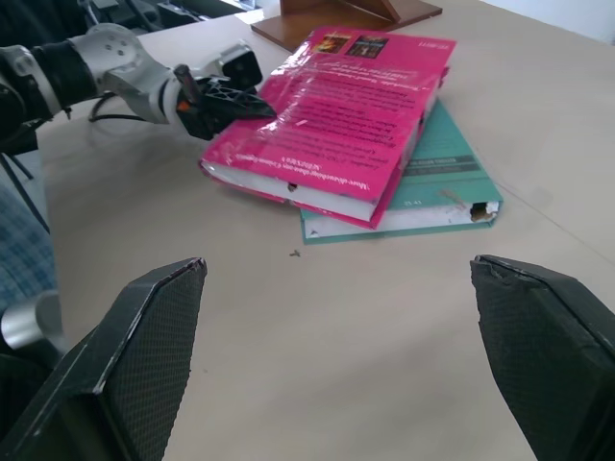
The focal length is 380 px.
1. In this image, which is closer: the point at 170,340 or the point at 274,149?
The point at 170,340 is closer to the camera.
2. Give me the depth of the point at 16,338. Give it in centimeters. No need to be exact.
About 39cm.
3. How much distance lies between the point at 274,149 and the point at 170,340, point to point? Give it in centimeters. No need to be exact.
Around 27cm.
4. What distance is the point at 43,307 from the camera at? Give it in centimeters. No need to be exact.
Roughly 42cm from the viewpoint.
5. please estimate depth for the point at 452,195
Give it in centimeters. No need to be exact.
The depth is 33cm.
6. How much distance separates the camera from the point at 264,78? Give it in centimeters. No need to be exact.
Close to 53cm.
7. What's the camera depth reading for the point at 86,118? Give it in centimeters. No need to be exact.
Roughly 49cm from the viewpoint.
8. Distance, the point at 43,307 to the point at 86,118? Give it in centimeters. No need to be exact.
24cm or so.
